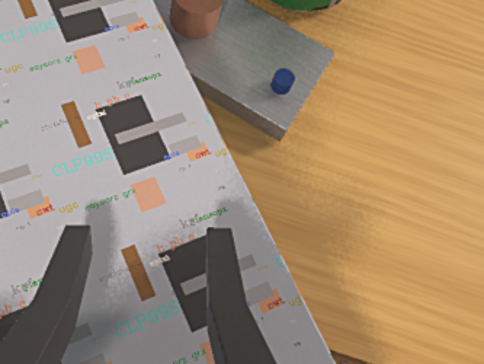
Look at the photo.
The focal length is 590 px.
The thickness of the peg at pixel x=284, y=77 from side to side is 1 cm.
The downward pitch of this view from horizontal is 64 deg.
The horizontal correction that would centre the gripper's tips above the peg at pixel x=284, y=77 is 13 cm.
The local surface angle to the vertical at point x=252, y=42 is 90 deg.
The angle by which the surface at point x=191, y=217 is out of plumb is 90 deg.
